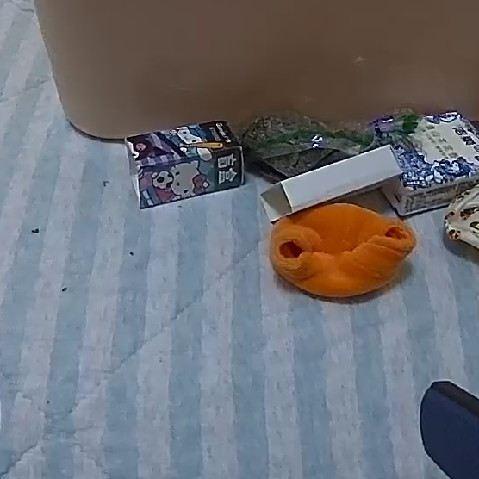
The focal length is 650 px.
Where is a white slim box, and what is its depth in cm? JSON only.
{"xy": [332, 182], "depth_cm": 27.4}
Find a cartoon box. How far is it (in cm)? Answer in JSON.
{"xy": [186, 164], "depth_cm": 28.9}
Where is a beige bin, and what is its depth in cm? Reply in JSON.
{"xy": [298, 31], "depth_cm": 27.9}
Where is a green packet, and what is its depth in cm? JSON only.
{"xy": [298, 139], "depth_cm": 28.0}
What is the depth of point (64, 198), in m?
0.302
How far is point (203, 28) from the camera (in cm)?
27.5
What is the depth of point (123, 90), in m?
0.303
